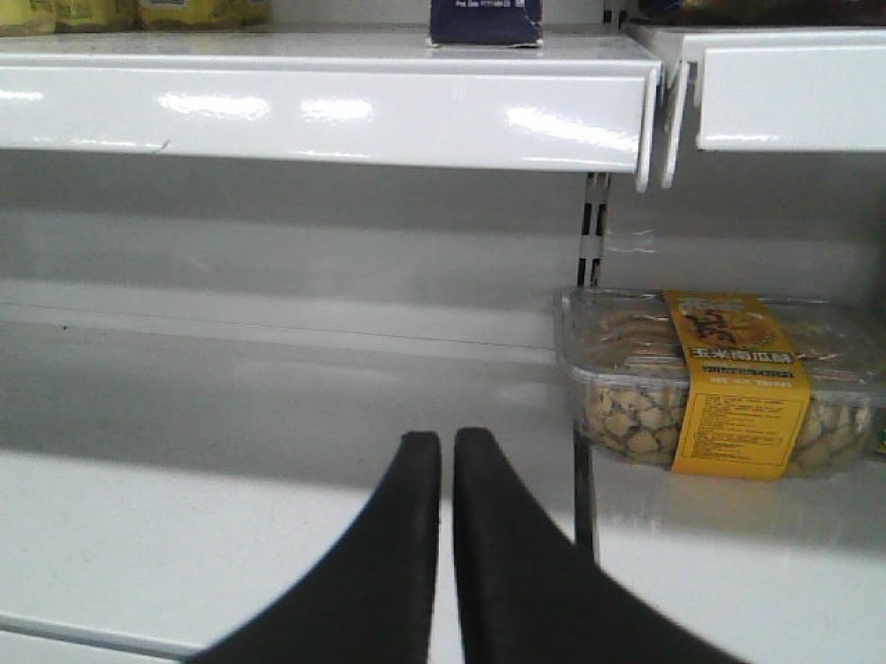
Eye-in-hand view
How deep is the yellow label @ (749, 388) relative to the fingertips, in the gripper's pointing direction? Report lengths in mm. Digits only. 284
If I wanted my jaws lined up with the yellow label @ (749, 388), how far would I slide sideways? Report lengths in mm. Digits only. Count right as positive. 199
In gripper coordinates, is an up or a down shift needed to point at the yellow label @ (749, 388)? down
